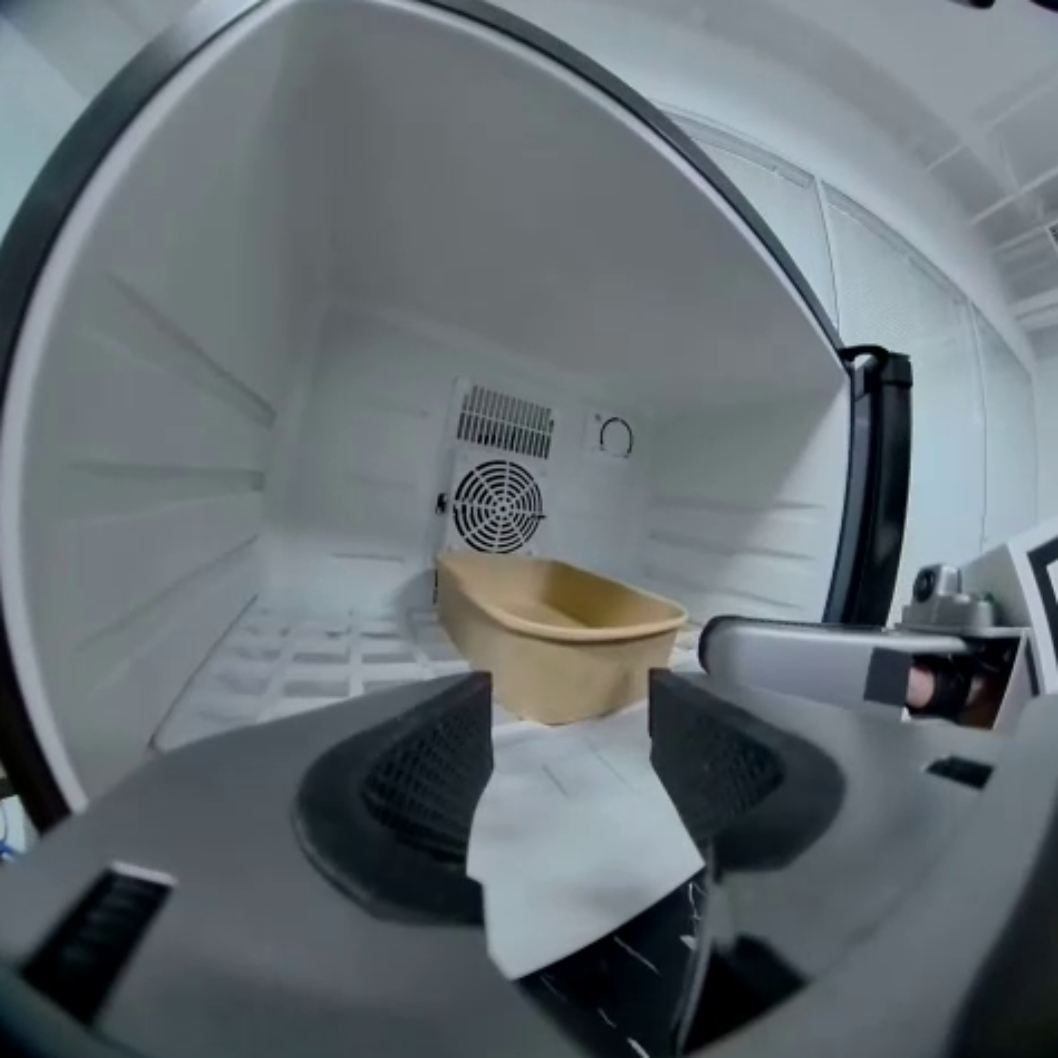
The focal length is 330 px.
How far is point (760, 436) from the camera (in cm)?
27.2
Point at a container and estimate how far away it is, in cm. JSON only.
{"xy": [570, 641], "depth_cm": 13.0}
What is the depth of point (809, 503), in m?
0.232
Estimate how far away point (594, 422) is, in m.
0.338
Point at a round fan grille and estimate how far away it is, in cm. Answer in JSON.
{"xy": [496, 498], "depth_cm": 27.7}
